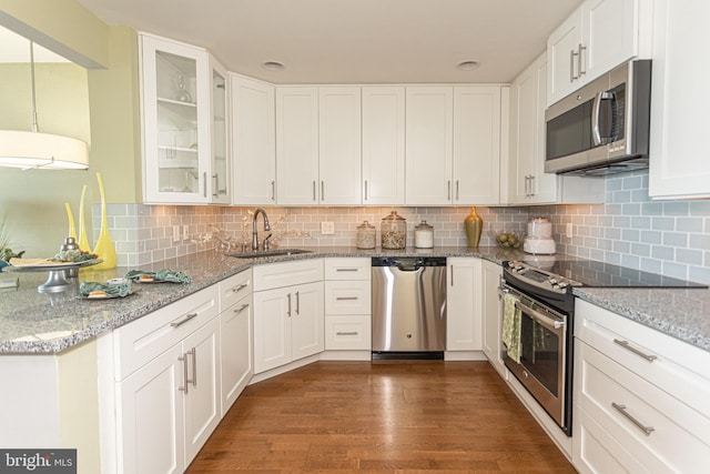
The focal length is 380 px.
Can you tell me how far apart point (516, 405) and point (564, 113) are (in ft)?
5.96

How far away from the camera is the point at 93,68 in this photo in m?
2.27

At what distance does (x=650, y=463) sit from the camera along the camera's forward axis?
122 centimetres

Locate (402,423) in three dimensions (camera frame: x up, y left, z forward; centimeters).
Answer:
(-109, -28, 225)

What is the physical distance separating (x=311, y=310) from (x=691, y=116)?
2.55 metres

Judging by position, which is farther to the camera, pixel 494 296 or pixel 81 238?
pixel 494 296

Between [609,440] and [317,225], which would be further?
[317,225]

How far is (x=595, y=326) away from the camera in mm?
1570

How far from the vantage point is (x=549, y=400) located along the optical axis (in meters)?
1.93

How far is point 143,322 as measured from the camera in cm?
142

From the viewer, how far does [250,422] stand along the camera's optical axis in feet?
7.50

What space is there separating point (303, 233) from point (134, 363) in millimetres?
2400

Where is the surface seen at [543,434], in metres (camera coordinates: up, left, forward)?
(-1.10, -1.04, 2.13)

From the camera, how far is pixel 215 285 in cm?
210

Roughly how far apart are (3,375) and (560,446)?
228 cm

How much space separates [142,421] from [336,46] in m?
2.36

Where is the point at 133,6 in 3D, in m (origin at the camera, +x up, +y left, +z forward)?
(1.23, 1.18, 2.05)

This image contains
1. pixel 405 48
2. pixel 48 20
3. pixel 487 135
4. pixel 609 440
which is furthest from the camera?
pixel 487 135

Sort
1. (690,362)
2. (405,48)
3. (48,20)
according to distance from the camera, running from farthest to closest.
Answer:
(405,48), (48,20), (690,362)

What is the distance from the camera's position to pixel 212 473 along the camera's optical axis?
5.99 feet

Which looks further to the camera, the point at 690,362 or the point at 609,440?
the point at 609,440

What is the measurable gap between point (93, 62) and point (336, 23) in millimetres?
1406

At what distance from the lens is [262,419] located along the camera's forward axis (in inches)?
91.4
